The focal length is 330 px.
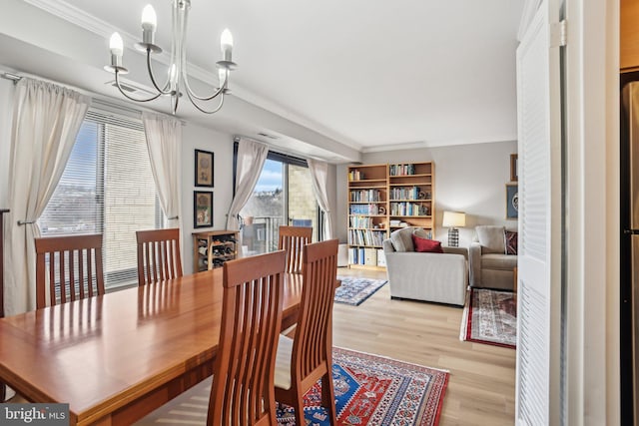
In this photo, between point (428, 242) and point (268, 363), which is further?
point (428, 242)

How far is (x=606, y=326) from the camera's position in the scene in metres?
1.02

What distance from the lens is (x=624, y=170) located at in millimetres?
1145

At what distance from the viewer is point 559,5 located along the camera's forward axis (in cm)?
114

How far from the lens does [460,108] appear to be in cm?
420

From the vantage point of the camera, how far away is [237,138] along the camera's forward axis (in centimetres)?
438

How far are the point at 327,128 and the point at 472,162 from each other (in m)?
2.84

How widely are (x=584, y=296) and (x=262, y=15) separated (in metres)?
2.29

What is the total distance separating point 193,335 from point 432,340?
247 centimetres

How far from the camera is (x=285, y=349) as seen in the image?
1.78 metres

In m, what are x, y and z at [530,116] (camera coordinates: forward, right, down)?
(1.42, 0.91, -0.42)

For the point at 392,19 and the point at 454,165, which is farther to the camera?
the point at 454,165

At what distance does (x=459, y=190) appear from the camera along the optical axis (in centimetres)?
613

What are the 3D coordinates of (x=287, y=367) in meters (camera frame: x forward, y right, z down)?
(1.61, -0.16, 0.76)

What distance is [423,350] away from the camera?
286 centimetres

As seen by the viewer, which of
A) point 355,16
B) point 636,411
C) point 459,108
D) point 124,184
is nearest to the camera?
point 636,411

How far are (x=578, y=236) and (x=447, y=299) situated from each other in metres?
3.28

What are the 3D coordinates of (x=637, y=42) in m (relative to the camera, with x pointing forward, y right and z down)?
(1.17, 1.13, -0.61)

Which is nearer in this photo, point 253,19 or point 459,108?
point 253,19

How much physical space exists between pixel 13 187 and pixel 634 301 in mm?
3430

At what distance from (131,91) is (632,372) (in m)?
3.46

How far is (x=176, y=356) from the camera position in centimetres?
111

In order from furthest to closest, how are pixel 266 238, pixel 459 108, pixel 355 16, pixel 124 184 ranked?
pixel 266 238 → pixel 459 108 → pixel 124 184 → pixel 355 16
